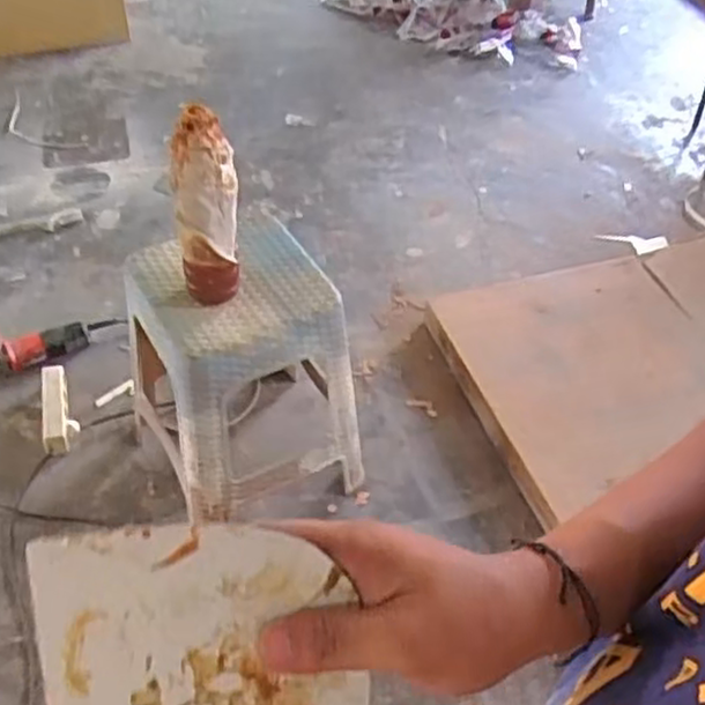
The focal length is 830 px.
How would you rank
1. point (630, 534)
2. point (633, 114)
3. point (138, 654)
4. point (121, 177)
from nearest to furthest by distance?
point (138, 654) → point (630, 534) → point (121, 177) → point (633, 114)

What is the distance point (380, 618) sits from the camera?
1.014 ft

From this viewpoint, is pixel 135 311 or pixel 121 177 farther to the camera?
pixel 121 177

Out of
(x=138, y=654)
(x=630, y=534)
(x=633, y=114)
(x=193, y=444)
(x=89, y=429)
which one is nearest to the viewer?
(x=138, y=654)

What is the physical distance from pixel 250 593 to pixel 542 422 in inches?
54.35

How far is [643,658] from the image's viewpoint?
1.089 feet

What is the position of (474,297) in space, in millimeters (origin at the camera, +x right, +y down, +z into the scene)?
(284, -127, 1933)

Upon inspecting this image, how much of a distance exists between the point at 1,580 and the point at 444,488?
2.687 feet

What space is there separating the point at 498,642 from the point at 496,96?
2538 mm

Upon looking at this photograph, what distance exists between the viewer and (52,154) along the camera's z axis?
2329mm

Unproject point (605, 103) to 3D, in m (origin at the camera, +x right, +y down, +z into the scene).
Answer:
(0.830, -0.818, 2.729)

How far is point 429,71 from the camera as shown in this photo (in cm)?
274.8

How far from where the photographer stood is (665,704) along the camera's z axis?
290 mm

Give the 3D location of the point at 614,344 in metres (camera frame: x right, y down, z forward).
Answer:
(0.551, -0.016, 1.744)

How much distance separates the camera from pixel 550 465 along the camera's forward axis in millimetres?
1599

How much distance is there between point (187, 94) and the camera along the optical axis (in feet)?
8.49

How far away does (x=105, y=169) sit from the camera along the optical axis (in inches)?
91.12

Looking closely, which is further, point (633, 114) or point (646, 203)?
point (633, 114)

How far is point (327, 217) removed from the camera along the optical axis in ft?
7.14

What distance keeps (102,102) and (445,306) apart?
4.314ft

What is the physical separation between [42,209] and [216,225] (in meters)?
1.26

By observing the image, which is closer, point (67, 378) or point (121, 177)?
point (67, 378)

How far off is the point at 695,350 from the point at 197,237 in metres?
1.09
